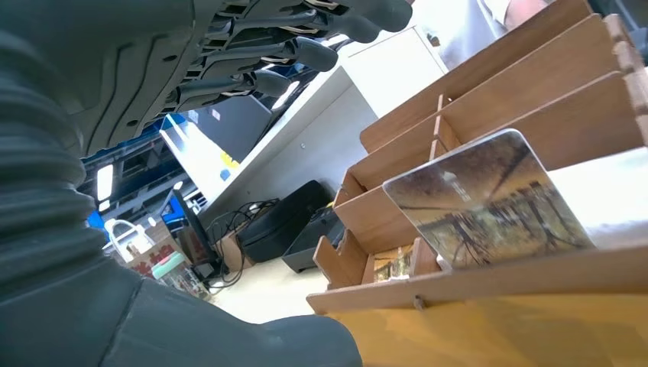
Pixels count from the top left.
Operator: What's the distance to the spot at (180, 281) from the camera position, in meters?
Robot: Roughly 0.868 m from the viewpoint.
